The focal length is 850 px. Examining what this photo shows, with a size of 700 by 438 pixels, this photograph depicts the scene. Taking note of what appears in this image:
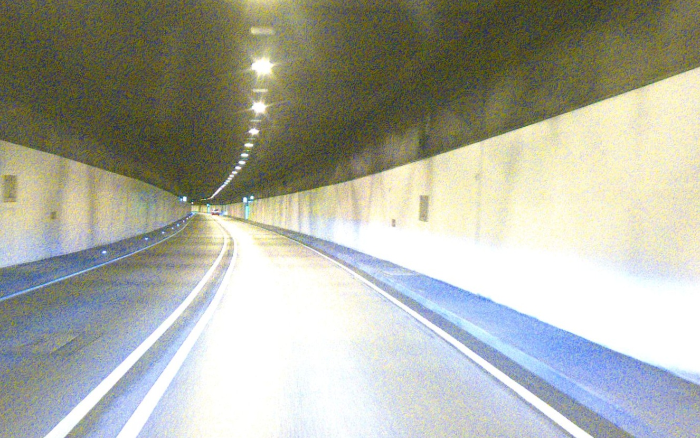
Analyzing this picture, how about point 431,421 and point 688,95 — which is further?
point 688,95

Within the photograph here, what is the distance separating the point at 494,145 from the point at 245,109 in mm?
16648

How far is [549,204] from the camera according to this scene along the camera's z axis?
1146cm

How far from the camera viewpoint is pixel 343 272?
22359 mm

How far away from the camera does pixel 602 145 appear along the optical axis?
9.79 meters

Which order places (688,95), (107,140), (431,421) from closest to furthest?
(431,421) < (688,95) < (107,140)

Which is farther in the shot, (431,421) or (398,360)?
(398,360)

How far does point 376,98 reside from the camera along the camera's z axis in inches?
1038

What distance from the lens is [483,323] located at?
11.2 metres

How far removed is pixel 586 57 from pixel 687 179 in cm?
304

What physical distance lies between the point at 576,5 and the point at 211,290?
878cm

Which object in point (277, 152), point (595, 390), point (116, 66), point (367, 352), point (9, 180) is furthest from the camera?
point (277, 152)

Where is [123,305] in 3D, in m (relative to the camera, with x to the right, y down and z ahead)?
(-3.56, 1.30, 13.28)

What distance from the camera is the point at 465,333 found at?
11.2 metres

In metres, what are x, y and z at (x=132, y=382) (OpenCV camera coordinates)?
(-1.91, 1.37, 7.43)

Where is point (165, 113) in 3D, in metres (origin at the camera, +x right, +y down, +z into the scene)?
(-6.91, -3.75, 31.59)

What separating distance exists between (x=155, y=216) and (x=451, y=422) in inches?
1968

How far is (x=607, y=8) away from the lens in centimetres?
976

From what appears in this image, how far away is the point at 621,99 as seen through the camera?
9284 millimetres

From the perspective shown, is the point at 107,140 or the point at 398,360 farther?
the point at 107,140

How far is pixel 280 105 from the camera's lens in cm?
2694

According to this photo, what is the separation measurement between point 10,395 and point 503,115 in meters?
9.38

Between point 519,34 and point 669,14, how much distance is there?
17.0 feet
